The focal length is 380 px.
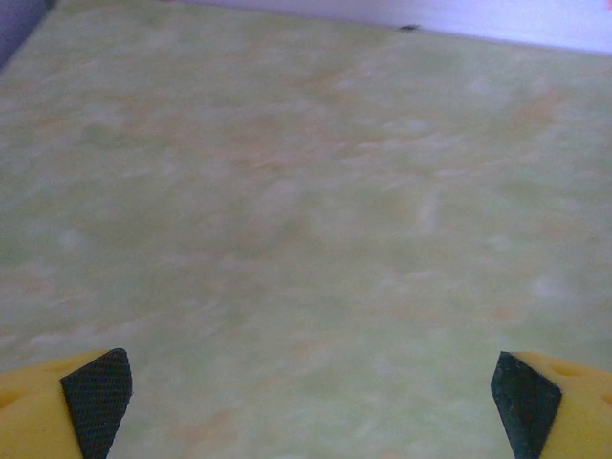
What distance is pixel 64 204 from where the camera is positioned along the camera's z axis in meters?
0.280

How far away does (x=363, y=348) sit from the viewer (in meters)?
0.241

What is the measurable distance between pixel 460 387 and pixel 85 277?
10.03 inches

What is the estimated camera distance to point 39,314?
23.8cm

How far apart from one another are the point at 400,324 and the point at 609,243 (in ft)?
0.630

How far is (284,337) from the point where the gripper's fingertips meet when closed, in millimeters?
152

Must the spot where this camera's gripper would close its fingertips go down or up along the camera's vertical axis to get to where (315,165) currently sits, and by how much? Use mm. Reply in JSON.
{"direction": "up", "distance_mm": 83}

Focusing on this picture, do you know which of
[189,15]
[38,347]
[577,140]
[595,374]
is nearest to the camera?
[595,374]

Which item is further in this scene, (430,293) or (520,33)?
(520,33)

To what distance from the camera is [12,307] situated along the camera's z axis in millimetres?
238

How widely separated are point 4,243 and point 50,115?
127 mm

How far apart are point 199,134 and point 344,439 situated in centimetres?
25.8

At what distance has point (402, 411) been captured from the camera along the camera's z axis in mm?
224

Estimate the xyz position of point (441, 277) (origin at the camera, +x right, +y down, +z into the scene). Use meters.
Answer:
(0.098, 0.035, 0.270)

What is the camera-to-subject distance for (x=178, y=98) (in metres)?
0.345

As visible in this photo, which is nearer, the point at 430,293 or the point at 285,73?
the point at 430,293

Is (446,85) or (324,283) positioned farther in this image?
(446,85)

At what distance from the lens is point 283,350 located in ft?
0.777

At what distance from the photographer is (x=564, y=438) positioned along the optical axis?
0.074 m

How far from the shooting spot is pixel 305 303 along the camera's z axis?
25.4 centimetres

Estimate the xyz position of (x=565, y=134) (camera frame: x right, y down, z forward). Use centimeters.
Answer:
(24.9, -9.1, 35.6)

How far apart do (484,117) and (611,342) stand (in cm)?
21.8

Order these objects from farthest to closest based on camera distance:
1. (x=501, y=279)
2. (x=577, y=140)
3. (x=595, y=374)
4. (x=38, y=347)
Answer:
1. (x=577, y=140)
2. (x=501, y=279)
3. (x=38, y=347)
4. (x=595, y=374)

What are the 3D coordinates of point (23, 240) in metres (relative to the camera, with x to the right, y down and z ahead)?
(-0.199, 0.008, 0.262)

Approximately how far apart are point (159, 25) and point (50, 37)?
10.7cm

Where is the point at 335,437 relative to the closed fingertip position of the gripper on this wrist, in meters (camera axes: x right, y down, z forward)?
(0.016, 0.090, 0.119)

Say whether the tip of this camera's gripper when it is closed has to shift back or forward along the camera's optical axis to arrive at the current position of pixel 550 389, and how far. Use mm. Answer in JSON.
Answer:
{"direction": "back", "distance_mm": 18}
